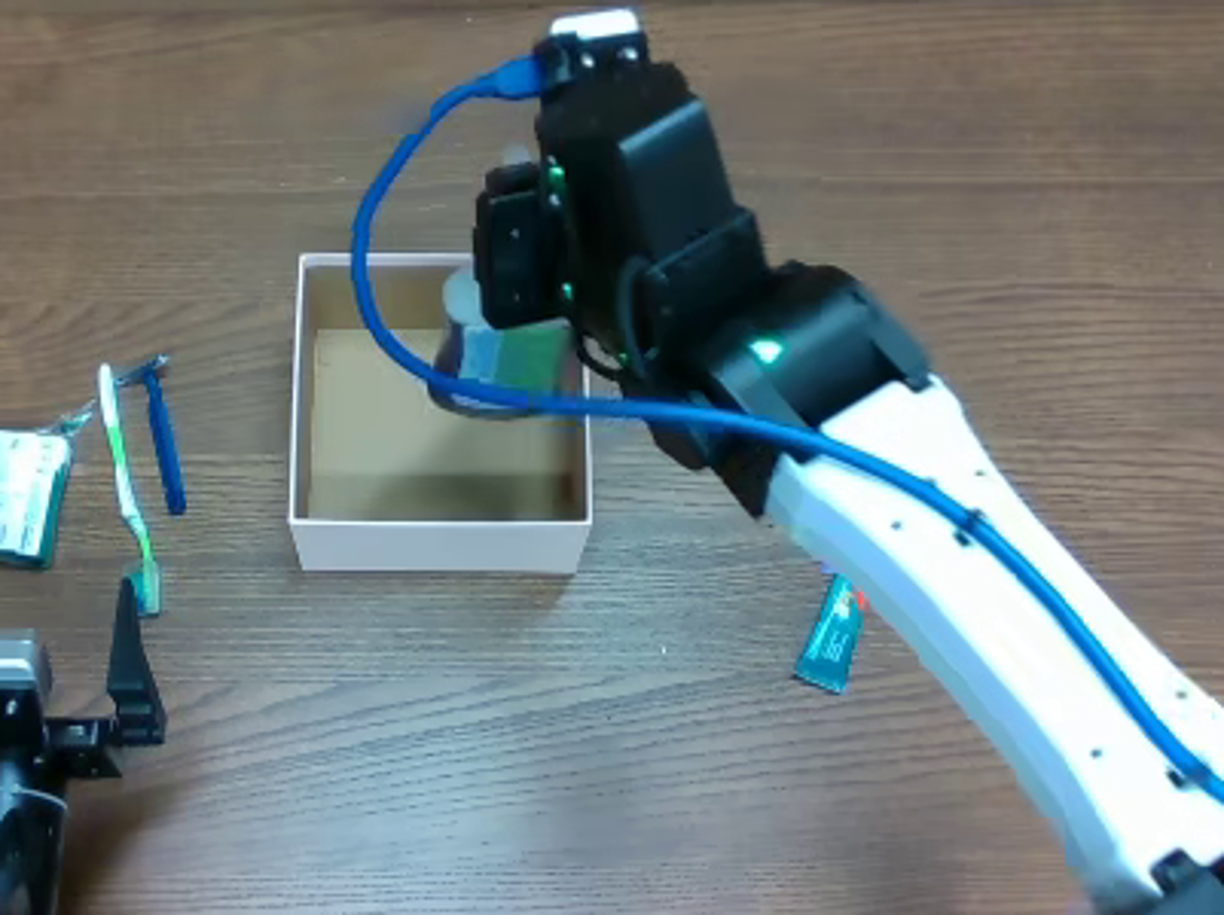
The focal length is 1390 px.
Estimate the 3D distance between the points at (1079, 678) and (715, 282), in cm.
19.2
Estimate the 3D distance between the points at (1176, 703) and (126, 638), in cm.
48.5
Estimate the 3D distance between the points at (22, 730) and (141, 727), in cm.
6.3
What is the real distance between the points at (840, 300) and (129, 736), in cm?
44.1
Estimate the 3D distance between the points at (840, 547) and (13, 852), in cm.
41.8
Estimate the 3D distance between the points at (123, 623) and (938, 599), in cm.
42.9
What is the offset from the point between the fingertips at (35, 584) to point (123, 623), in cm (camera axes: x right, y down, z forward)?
5.5, 1.9, -2.9
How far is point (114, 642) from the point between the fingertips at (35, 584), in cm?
7.0
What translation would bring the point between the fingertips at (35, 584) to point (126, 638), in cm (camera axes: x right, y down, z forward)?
5.8, 2.6, -3.7
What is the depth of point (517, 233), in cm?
63.1
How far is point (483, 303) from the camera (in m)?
0.649
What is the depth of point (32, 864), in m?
0.672
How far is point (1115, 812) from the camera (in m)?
0.414
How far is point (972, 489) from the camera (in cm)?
46.3
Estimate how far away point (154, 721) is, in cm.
72.2
